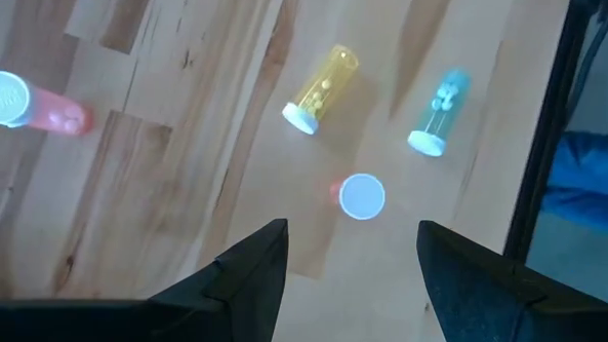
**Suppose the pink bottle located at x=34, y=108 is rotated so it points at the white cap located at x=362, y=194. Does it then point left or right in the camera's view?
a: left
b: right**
b: right

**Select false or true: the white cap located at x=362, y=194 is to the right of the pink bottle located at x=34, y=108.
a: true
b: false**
a: true

